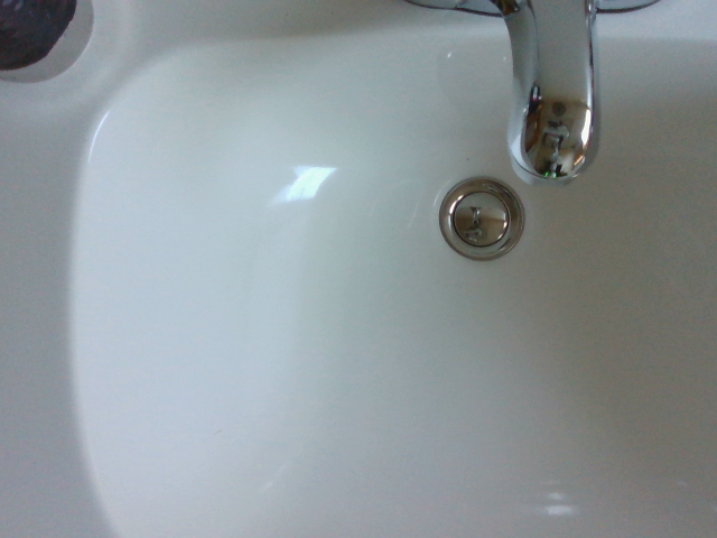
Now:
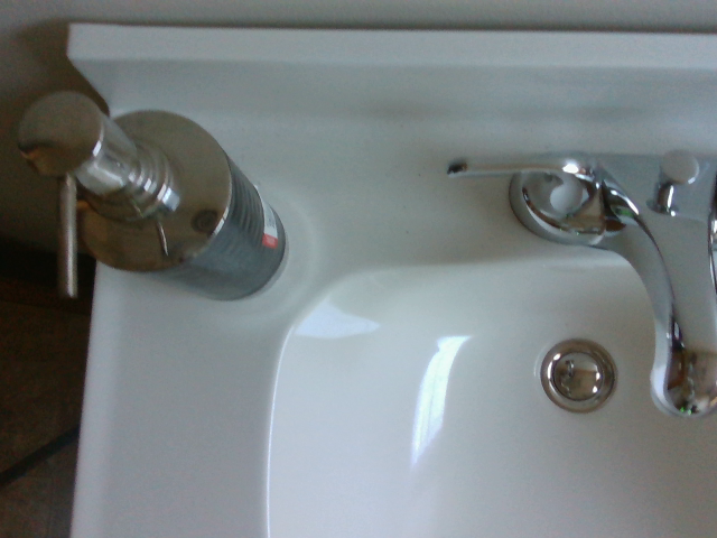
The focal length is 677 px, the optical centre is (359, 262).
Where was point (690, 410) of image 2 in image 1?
[555, 173]
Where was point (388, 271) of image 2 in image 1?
[218, 46]
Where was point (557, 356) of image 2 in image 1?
[459, 198]
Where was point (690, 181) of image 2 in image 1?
out of view
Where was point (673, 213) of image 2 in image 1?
out of view
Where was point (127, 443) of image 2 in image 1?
out of view
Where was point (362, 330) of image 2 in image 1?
[199, 131]
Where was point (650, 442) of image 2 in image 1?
[558, 291]
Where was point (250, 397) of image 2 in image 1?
[47, 197]
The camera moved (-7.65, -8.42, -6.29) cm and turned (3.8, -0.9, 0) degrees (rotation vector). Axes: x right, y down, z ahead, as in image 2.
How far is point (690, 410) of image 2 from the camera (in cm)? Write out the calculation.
In image 1: (555, 173)
Lens distortion: small
Corrected for the turn = (555, 173) rotated by (-3.8, 0.9, 0) degrees = (565, 218)
Disparity in y = 218 − 410 = -192 px
Pixels from centre = 218 − 262 = -44 px
Depth = (focal length × move down − pixels from centre × move ahead) / disparity = (677 × (-8.42) − (-44) × (-6.29)) / (-192) = (-5700.34 − 276.76) / (-192) = -5977.1 / (-192) = 31.1 cm
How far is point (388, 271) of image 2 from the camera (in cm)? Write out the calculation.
In image 1: (218, 46)
Lens distortion: small
Corrected for the turn = (218, 46) rotated by (-3.8, 0.9, 0) degrees = (232, 95)
Disparity in y = 95 − 271 = -176 px
Pixels from centre = 95 − 262 = -167 px
Depth = (focal length × move down − pixels from centre × move ahead) / disparity = (677 × (-8.42) − (-167) × (-6.29)) / (-176) = (-5700.34 − 1050.43) / (-176) = -6750.77 / (-176) = 38.4 cm
